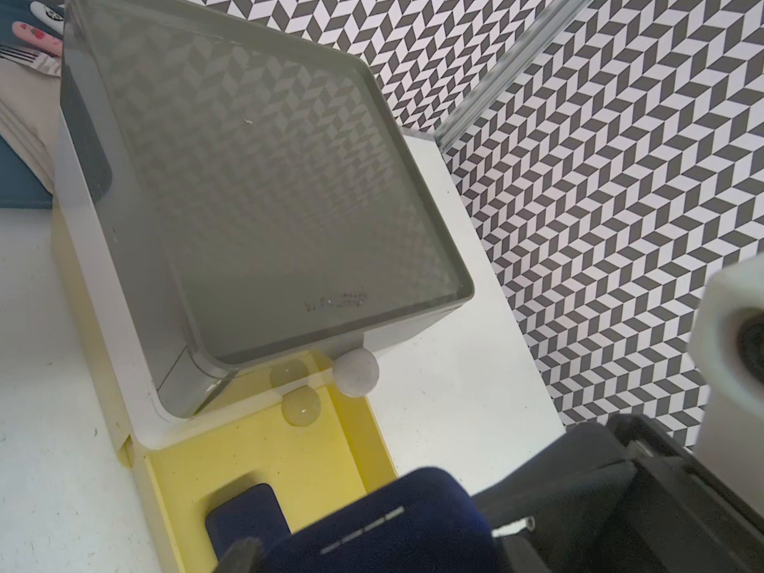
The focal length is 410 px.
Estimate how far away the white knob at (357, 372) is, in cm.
25.8
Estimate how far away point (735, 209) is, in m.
0.586
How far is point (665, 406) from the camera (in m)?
0.688
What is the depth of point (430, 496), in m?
0.098
